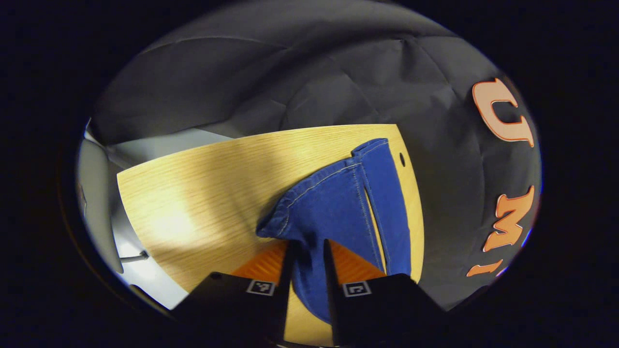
Camera-to-jeans at x=338, y=203 range? Give it in millimetres.
223 mm

need distance the cuffs at x=369, y=147 to the jeans at x=338, y=203
Give it in millimetres.
180 mm

Which object has the greater depth, the cuffs at x=369, y=147 or the spot at pixel x=291, y=91?
the spot at pixel x=291, y=91

The spot at pixel x=303, y=90 vs the spot at pixel x=239, y=77: is the first one farther from the camera? Reply YES or NO.
YES

